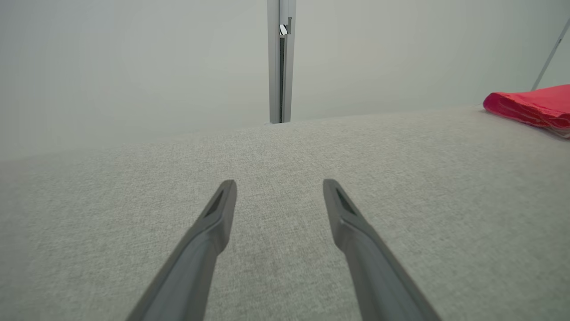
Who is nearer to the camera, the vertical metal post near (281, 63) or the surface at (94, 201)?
the surface at (94, 201)
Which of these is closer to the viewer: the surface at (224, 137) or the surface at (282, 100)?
the surface at (224, 137)
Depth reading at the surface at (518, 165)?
8.4in
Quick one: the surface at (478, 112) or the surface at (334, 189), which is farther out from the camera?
the surface at (478, 112)
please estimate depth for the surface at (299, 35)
21.0in
